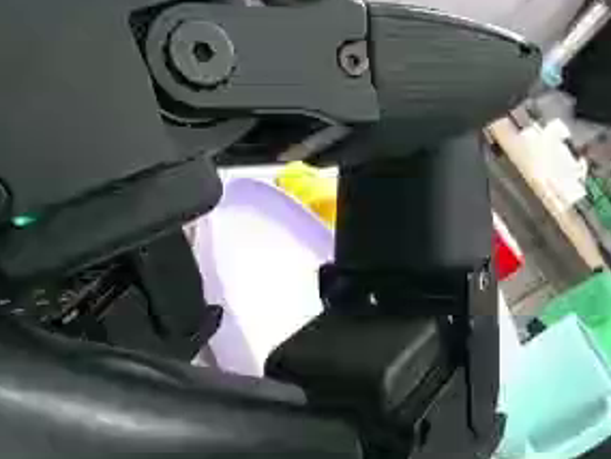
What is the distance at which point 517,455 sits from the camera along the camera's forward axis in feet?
1.870

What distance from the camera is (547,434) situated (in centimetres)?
55.6

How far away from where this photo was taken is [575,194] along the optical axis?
203.4cm

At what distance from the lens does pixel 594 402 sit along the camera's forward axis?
0.543 metres

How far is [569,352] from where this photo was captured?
1.844 ft

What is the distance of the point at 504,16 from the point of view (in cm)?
271.4

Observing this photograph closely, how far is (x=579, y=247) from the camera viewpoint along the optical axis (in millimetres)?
2043

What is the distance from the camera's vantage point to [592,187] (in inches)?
91.28

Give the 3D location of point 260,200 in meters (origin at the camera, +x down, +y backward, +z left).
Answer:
(-0.015, -0.434, 0.022)

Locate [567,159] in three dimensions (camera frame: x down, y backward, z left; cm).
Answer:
(-17.0, -201.0, -63.7)

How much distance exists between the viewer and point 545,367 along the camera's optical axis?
56.6 cm
